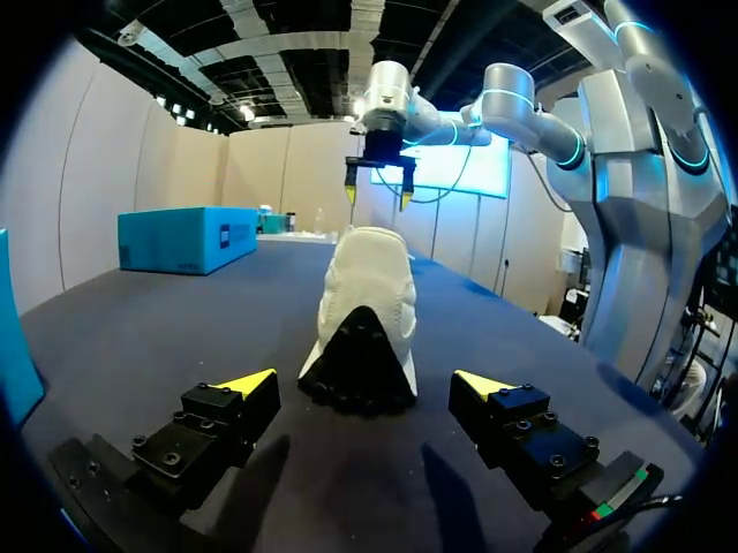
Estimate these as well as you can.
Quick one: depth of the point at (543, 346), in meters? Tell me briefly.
The camera is 0.27 meters from the point at (543, 346).
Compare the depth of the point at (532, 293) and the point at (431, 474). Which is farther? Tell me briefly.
The point at (532, 293) is further away.
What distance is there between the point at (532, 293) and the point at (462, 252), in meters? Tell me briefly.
I get 1.06 meters.
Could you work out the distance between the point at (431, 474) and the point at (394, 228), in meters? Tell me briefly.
Approximately 2.30 meters.
